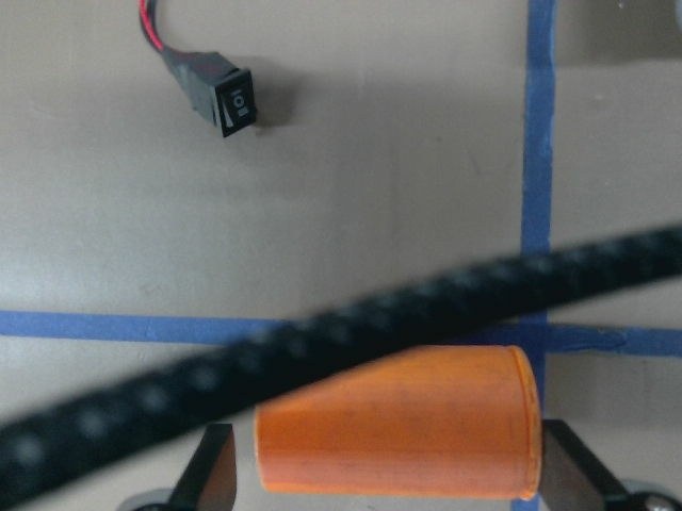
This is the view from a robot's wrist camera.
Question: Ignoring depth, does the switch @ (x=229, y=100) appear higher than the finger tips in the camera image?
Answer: Yes.

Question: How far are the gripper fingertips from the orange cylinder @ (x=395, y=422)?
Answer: That's about 2.0 cm.

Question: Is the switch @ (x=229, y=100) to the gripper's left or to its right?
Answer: Easy: left.

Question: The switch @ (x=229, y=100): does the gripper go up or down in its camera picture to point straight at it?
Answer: Up from the camera's view.

